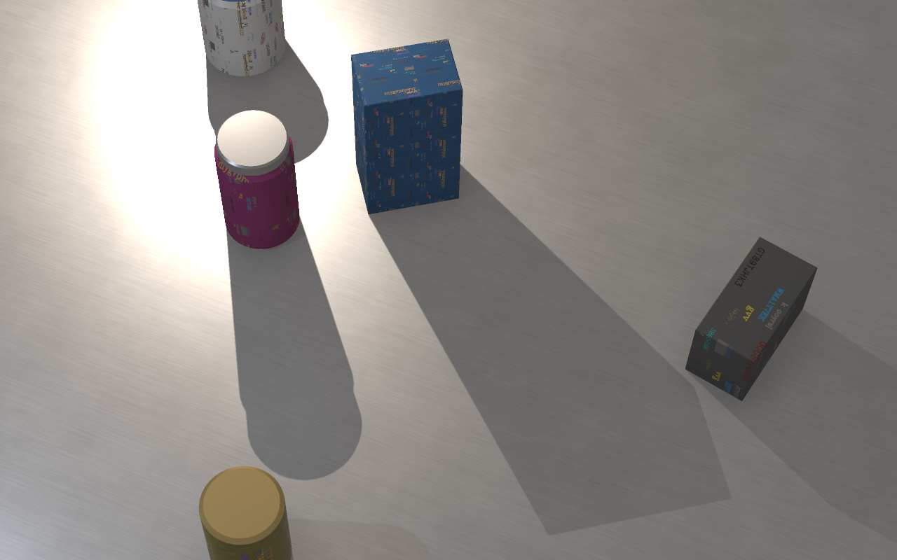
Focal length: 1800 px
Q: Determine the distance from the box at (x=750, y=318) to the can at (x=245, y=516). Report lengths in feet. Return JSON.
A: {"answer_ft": 1.7}
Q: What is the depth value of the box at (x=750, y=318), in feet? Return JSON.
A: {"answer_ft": 5.5}
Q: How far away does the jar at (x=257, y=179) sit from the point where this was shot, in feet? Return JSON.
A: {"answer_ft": 5.6}
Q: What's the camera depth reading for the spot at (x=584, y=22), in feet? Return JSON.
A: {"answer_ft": 6.5}
